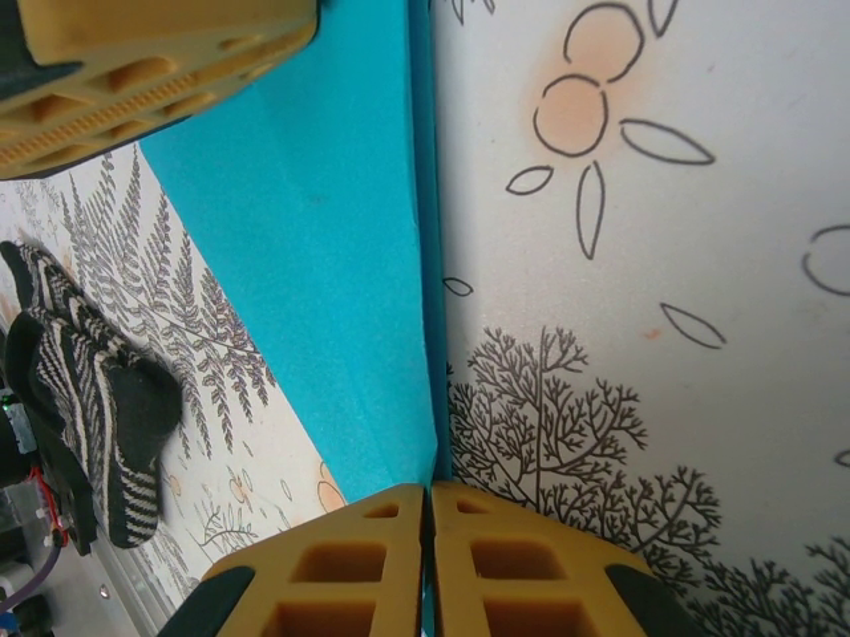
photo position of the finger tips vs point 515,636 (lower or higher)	higher
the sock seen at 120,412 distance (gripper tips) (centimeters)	13.2
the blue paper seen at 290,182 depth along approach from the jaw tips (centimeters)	2.9
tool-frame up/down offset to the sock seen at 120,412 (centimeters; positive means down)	3.4
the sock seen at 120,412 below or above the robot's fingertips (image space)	above
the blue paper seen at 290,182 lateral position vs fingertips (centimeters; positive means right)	-2.6
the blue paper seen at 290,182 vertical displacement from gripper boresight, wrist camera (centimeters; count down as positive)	-5.2
